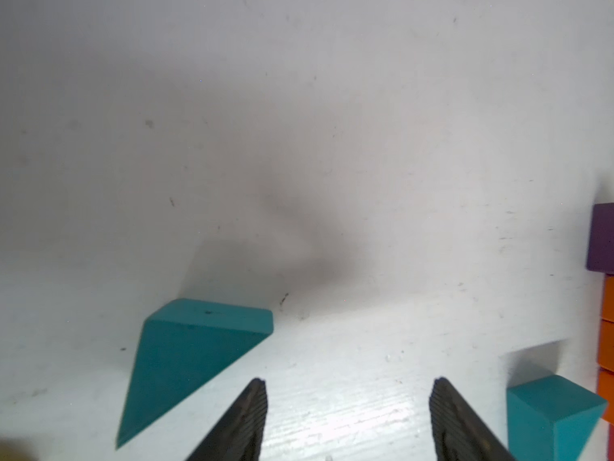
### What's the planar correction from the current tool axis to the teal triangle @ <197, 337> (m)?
left by 0.051 m, up by 0.019 m

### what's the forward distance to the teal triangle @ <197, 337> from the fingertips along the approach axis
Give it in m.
0.005 m

